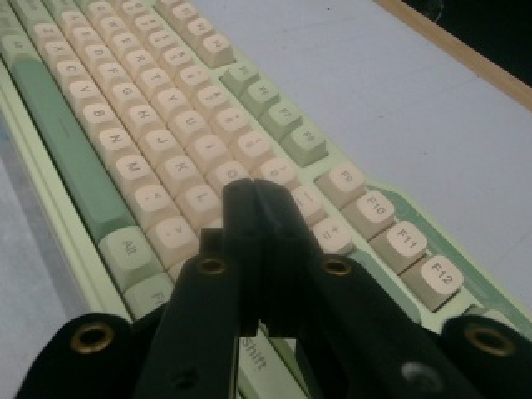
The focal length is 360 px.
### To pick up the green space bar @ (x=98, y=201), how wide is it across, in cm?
Around 1.8 cm.

